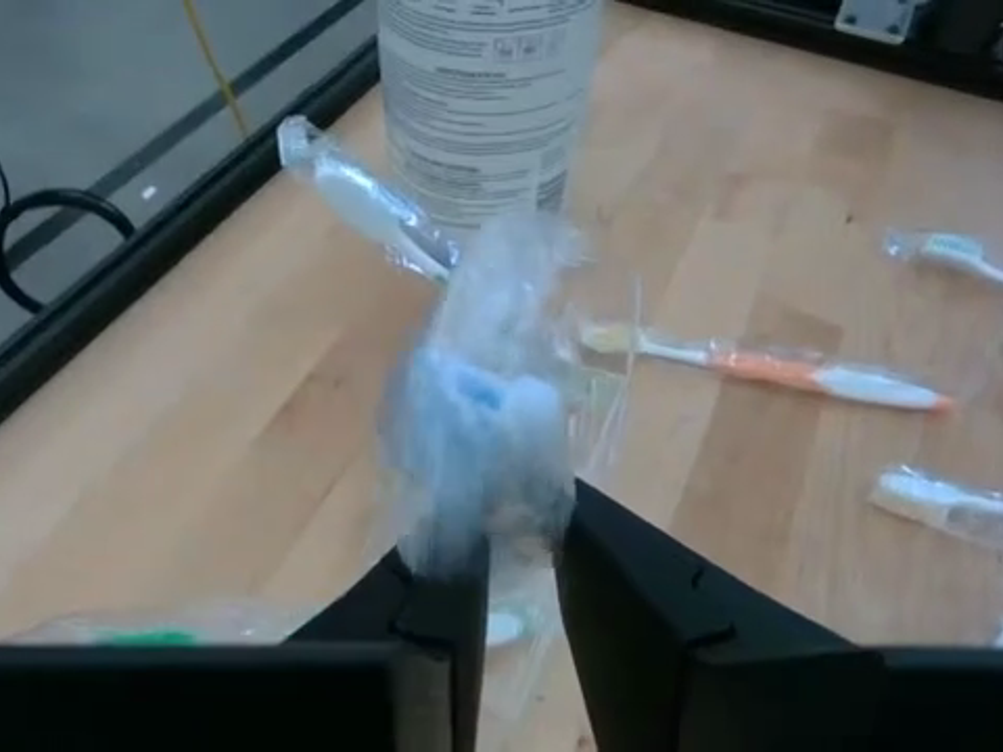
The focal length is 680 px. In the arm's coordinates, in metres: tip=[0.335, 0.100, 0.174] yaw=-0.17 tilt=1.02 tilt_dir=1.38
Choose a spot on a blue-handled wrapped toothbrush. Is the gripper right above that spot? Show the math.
Blue-handled wrapped toothbrush: pixel (479, 448)
Going straight down, the gripper lands at: (515, 500)
Error right in the image ≈ -0.007 m
Error up in the image ≈ -0.005 m, ignoring height (the point only appears above the landing spot because of the viewpoint)
Image right, in the arm's axes = (cos(yaw), sin(yaw)) = (cos(-0.17), sin(-0.17)) = (0.986, -0.169)
Image up, in the arm's axes = (-sin(yaw), cos(yaw)) = (0.169, 0.986)
Move = error right × image right + error up × image up = -0.007 × (0.986, -0.169) + (-0.005) × (0.169, 0.986) = (-0.008, -0.004) m
New position = tip + move = (0.335, 0.100) + (-0.008, -0.004) = (0.327, 0.096) m
Length of the move = √((-0.008)² + (-0.004)²) = 0.009 m
Lined up (within 0.02 m)? 0.009 < 0.02, so yes
